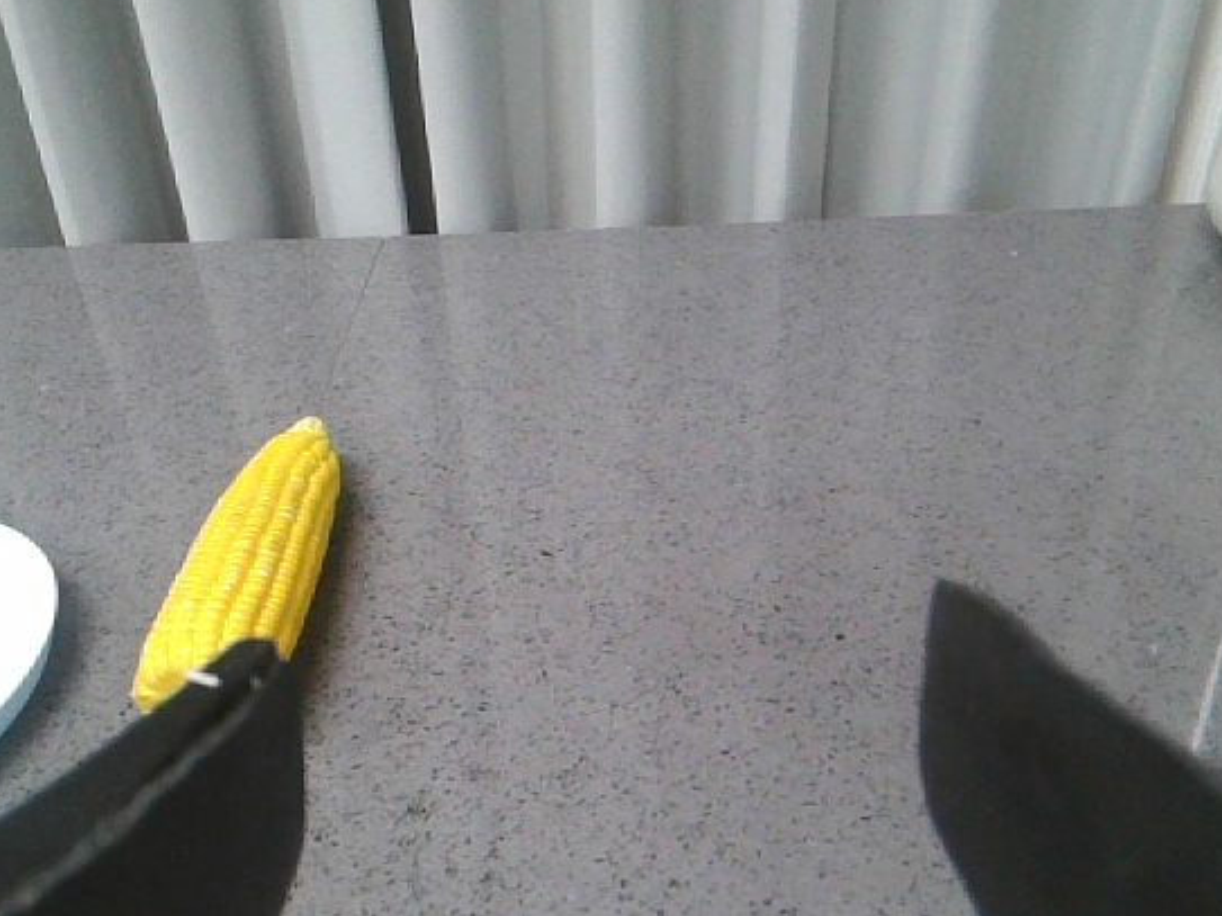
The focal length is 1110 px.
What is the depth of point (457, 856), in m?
0.346
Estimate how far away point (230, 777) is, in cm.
9.6
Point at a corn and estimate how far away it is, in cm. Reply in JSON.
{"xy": [246, 579], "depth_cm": 39.1}
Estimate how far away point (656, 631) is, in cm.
42.9
